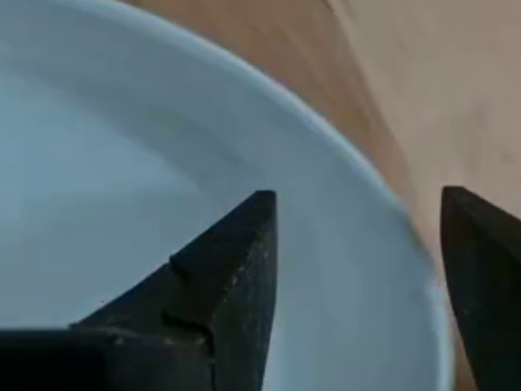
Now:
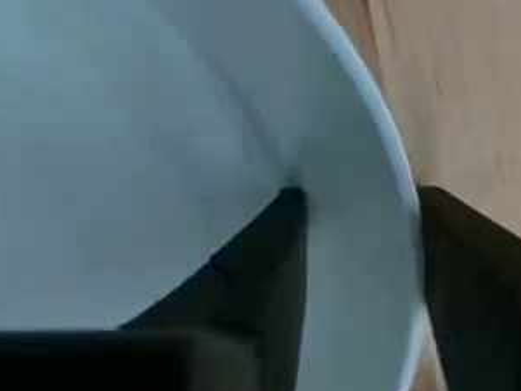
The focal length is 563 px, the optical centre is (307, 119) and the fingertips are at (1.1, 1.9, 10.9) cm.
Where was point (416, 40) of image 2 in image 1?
[373, 19]
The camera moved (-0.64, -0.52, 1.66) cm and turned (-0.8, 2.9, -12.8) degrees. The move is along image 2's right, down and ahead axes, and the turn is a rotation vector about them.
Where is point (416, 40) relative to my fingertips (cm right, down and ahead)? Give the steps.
In image 1: (373, 19)
Lens distortion: small
Corrected for the turn = (373, 19) rotated by (0.8, -2.9, 12.8) degrees = (366, 25)
Parallax in x = 366 - 416 = -50 px
Pixels from centre = 366 - 307 = 59 px
Depth = (focal length * move right - pixels from centre * move ahead) / parallax = (563 * (-0.64) - 59 * 1.66) / (-50) = (-360.32 - 97.94) / (-50) = -458.26 / (-50) = 9.2 cm
Right of the camera = (x - centre x) * depth / focal length = (416 - 307) * 9.2 / 563 = 1.8 cm
Down from the camera = (y - centre y) * depth / focal length = (40 - 119) * 9.2 / 563 = -1.3 cm
From the fingertips = (right, down, depth) - fingertips = (1.8, -1.3, 9.2) - (1.1, 1.9, 10.9) = (0.7, -3.2, -1.7) cm
If I closed now, would that point be between the fingertips? no
